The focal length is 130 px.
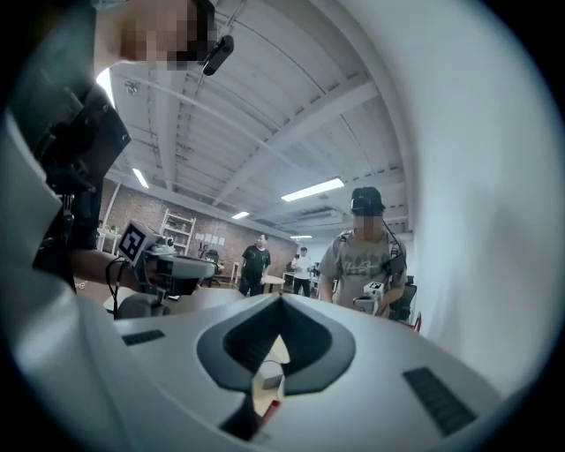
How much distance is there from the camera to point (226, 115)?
158.2cm

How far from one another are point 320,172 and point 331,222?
1.866m

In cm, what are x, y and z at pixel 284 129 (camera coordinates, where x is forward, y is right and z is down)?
(161.0, 3.6, -130.9)

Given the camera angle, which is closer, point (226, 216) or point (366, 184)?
point (366, 184)

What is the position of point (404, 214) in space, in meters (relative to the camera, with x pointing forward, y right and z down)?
(2.818, 3.275, -0.274)

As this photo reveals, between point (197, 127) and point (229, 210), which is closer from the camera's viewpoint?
point (197, 127)

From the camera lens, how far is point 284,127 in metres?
1.626

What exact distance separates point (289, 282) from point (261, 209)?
2964 millimetres

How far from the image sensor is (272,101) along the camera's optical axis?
1372 mm

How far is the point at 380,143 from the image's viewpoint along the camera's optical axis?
1.572 metres

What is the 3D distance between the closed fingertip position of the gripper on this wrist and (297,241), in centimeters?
555.6

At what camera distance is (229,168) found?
280.2cm

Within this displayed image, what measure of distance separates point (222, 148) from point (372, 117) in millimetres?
2555

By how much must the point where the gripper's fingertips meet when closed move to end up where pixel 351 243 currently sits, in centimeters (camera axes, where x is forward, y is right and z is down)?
(69.5, 45.8, 7.0)

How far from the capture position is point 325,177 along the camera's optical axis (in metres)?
2.688

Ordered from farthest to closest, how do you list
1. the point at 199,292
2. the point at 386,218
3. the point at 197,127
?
1. the point at 386,218
2. the point at 197,127
3. the point at 199,292

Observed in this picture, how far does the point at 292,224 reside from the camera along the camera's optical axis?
4859mm

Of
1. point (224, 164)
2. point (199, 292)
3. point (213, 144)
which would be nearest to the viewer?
point (199, 292)

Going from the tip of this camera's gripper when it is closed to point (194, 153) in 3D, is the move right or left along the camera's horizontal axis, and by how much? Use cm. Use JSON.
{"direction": "left", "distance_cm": 187.7}

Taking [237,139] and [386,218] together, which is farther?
[386,218]

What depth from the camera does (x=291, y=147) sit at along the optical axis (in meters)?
2.094

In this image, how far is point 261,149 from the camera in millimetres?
2064

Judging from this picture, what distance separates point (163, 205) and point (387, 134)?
575.1 centimetres

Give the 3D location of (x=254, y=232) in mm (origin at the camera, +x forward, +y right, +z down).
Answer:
(5079, -1060, 322)

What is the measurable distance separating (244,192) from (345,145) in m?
2.822

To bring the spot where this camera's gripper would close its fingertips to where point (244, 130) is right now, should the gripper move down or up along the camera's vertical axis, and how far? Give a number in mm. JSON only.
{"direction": "up", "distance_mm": 1218}

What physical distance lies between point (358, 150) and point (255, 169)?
1.833 meters
